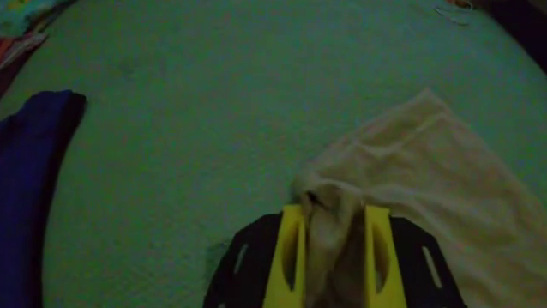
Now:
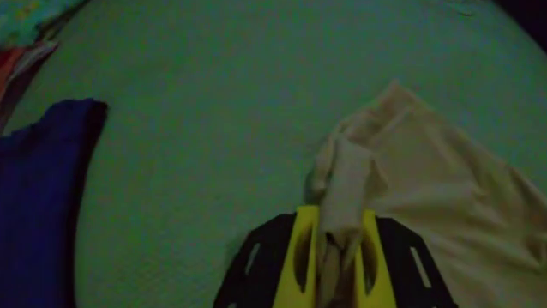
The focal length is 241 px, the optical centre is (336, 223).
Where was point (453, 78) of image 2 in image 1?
[463, 90]
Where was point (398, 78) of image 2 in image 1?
[416, 88]
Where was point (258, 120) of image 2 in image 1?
[287, 125]
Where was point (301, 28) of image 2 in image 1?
[318, 32]
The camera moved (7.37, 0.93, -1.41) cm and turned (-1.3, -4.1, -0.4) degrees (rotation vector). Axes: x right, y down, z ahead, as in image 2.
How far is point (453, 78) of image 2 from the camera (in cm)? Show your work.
In image 1: (463, 90)
Lens distortion: too large to triangulate
Depth by eye ≈ 49.6 cm
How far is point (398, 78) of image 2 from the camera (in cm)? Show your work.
In image 1: (416, 88)
Lens distortion: too large to triangulate
Depth by eye ≈ 44.1 cm
